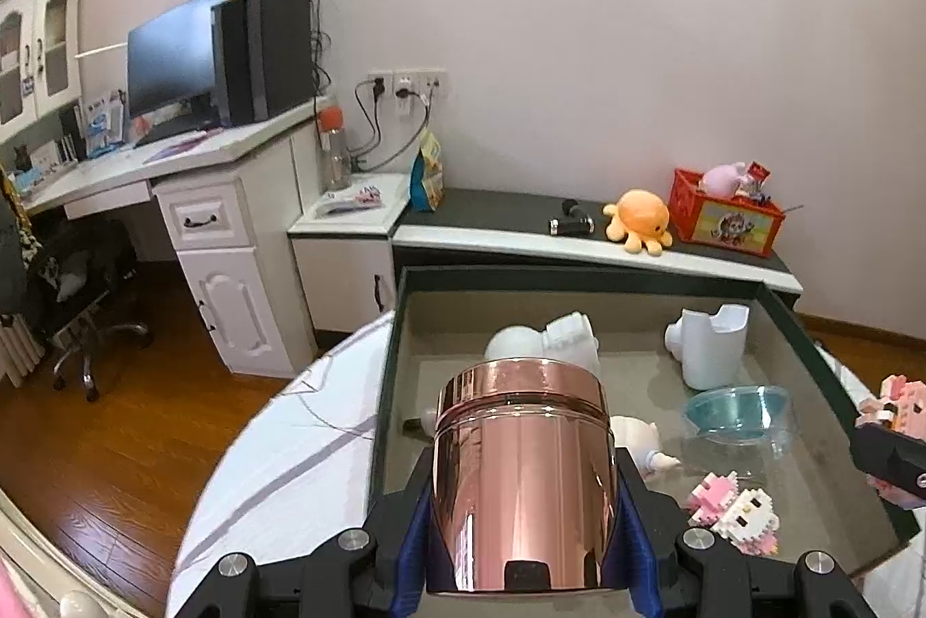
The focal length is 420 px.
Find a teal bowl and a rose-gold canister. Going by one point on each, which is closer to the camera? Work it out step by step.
Teal bowl: pixel (753, 413), depth ≈ 20.7 cm
Rose-gold canister: pixel (525, 490), depth ≈ 8.2 cm
Compare the depths: 8.2 < 20.7
Closer: rose-gold canister
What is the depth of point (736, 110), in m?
1.056
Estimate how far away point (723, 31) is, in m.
0.886
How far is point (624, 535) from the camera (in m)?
0.086
